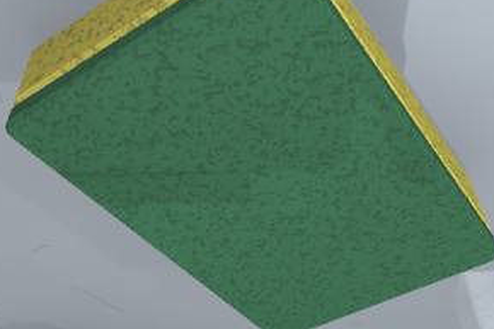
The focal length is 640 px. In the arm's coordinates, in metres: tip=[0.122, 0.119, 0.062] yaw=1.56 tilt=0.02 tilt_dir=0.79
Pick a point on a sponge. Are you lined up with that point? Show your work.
Sponge: pixel (254, 130)
Where the gripper would land: (222, 193)
Gap right in the picture ≈ 0.007 m
Gap up in the picture ≈ 0.018 m
Picture right, in the arm's axes = (cos(yaw), sin(yaw)) = (cos(1.56), sin(1.56)) = (0.011, 1.000)
Picture up, in the arm's axes = (-sin(yaw), cos(yaw)) = (-1.000, 0.011)
Move = gap right × picture right + gap up × picture up = 0.007 × (0.011, 1.000) + 0.018 × (-1.000, 0.011) = (-0.018, 0.007) m
Goal = tip + move = (0.122, 0.119) + (-0.018, 0.007) = (0.104, 0.126) m
Distance to move = √((-0.018)² + 0.007²) = 0.019 m
Lined up (within 0.02 m)? 0.019 < 0.02, so yes
